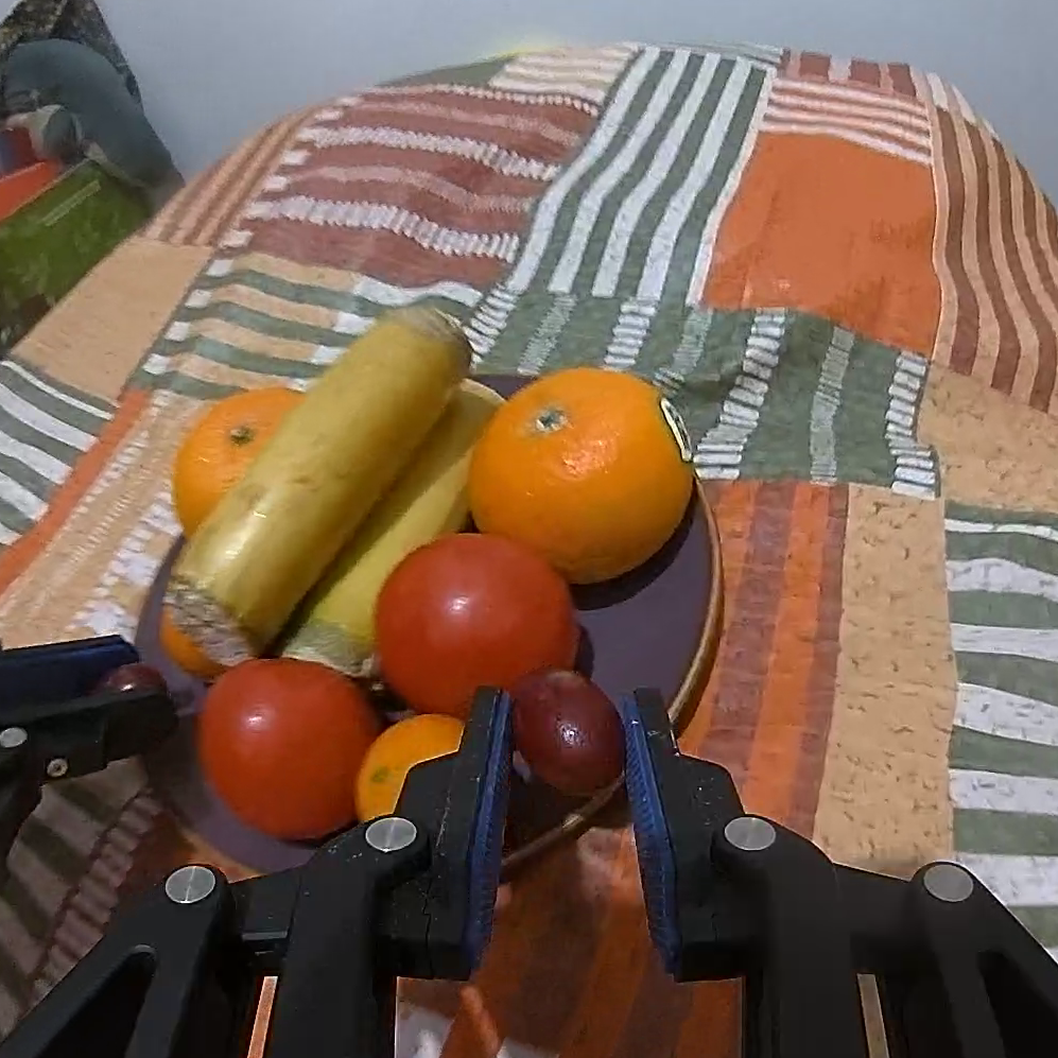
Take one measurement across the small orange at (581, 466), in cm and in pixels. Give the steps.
Physical size ≈ 5.8 cm
Edges: (493, 416), (678, 522)
Size in pixels = sqrt((678 - 493)^2 + (522 - 416)^2) = 213 px
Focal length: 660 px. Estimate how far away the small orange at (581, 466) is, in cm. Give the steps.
Distance = focal length * physical size / size in pixels = 660 * 5.8 / 213 = 18.0 cm
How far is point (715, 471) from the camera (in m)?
0.222
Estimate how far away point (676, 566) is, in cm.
17.7
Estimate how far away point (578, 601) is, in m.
0.187
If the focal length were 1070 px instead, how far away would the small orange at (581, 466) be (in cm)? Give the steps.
Distance = focal length * physical size / size in pixels = 1070 * 5.8 / 213 = 29.1 cm
